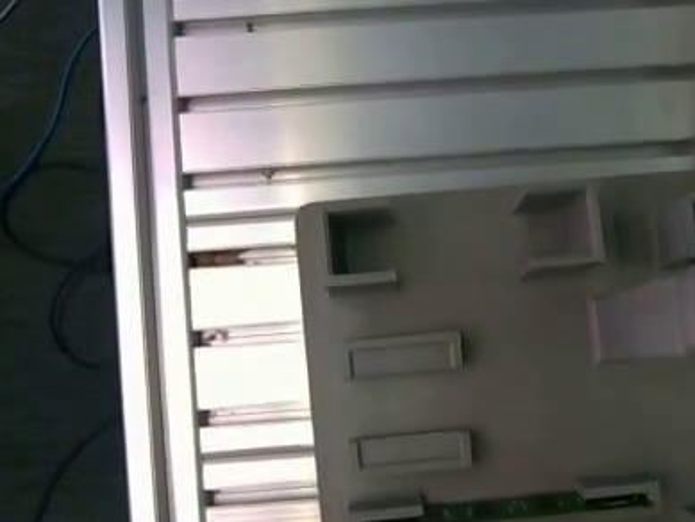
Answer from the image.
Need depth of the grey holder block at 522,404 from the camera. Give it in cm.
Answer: It's 33.6 centimetres away.
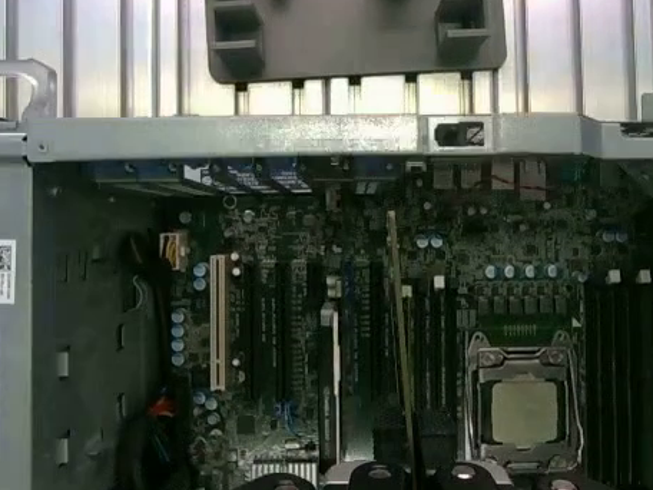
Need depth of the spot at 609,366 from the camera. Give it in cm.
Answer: It's 36.7 centimetres away.
